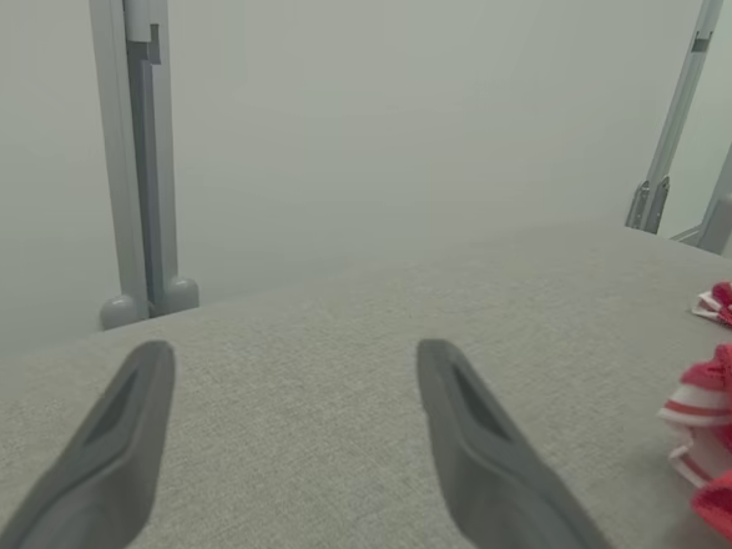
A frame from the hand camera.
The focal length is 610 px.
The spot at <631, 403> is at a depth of 0.308 m.
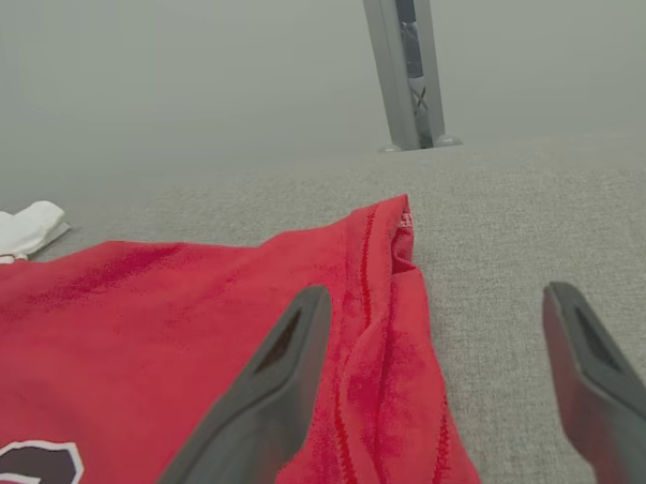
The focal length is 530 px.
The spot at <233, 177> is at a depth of 0.402 m.
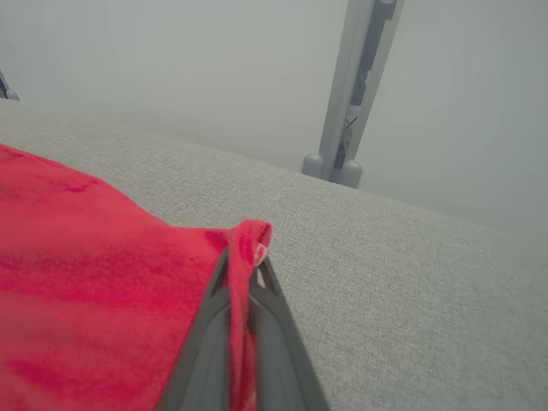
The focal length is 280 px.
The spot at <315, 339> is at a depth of 0.158 m.
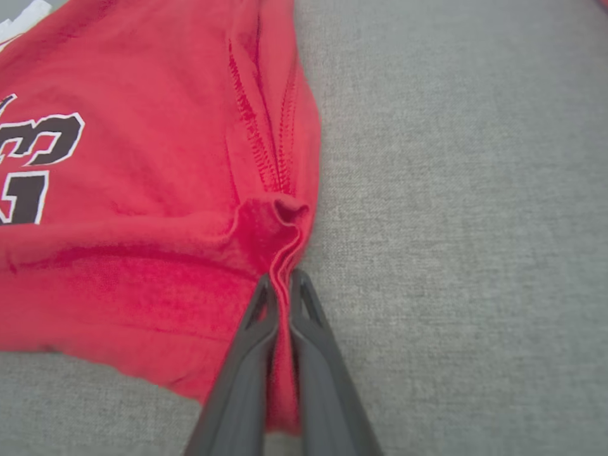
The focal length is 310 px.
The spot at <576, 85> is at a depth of 0.132 m.
